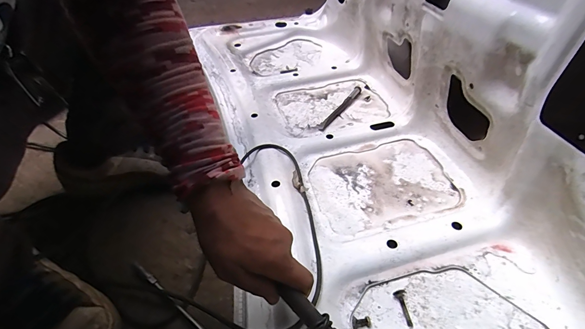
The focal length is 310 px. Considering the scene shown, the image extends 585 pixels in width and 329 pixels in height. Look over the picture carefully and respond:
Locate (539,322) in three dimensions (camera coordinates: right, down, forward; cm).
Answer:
(28.4, 18.2, 35.0)

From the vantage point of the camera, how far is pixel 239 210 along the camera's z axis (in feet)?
0.920

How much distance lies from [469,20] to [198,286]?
20.18 inches

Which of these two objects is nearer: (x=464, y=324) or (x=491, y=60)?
(x=464, y=324)

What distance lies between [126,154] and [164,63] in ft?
0.958

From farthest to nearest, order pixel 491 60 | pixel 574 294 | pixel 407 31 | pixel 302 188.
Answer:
pixel 407 31 > pixel 302 188 > pixel 491 60 > pixel 574 294

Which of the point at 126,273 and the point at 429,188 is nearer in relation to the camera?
the point at 126,273

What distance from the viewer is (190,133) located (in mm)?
268

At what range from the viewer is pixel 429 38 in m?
0.509

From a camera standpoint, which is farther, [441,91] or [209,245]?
[441,91]

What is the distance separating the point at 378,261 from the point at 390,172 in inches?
7.48

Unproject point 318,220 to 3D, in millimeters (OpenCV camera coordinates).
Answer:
(40, 85, 475)

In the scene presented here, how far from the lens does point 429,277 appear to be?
0.402m

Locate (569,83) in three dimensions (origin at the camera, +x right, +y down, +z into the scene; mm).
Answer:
(348, -101, 386)

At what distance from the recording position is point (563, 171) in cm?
33.7

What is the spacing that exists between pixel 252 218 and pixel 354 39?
676 mm

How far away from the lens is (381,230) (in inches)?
17.91

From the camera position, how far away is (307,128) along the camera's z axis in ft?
2.155

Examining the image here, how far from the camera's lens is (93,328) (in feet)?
1.149

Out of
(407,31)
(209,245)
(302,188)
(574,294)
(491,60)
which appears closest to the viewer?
(209,245)

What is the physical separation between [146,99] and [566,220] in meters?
0.458

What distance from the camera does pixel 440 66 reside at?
0.509m

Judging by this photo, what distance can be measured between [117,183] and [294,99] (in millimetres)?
412
